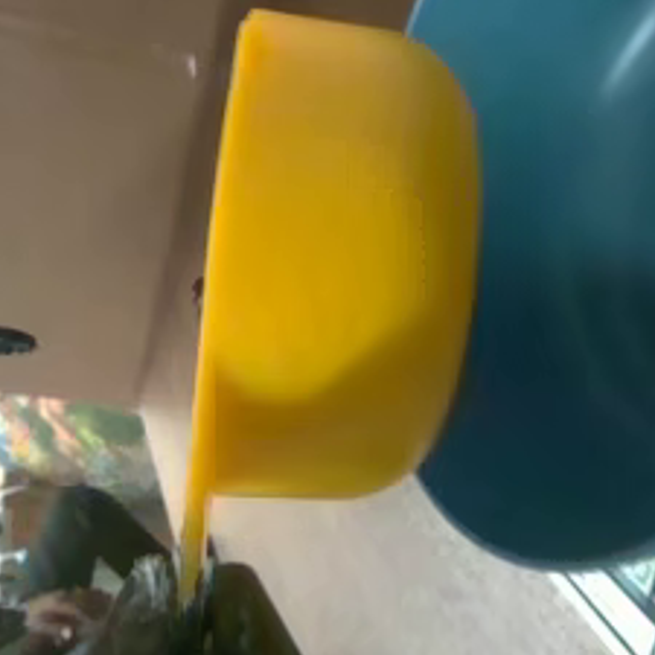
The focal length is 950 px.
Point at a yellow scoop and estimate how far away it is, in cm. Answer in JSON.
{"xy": [347, 167], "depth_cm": 10.2}
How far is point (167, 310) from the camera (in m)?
1.006
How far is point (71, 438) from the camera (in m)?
2.662
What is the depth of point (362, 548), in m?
0.477
